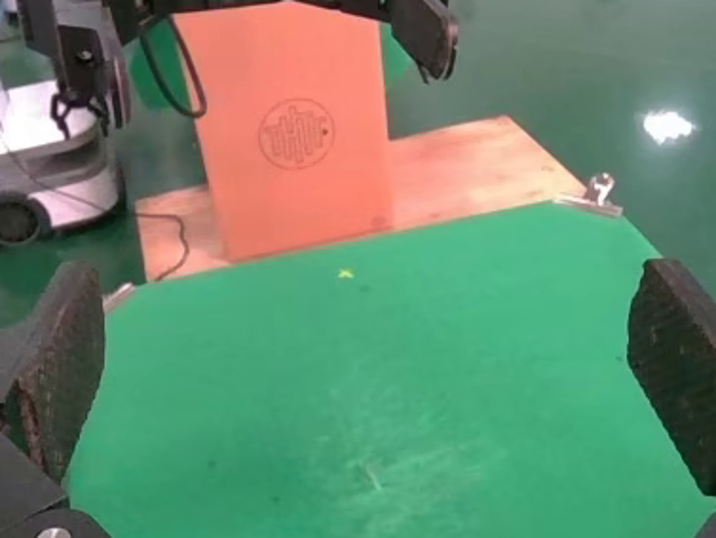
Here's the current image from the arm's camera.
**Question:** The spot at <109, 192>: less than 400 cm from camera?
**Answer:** yep

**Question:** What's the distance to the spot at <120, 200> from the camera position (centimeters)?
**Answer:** 224.7 cm

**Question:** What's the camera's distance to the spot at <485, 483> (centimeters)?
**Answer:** 62.8 cm

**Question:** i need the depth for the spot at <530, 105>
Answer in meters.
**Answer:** 2.170 m

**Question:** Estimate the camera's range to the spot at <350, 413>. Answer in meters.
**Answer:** 0.695 m

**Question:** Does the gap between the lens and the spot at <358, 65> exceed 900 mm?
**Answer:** yep

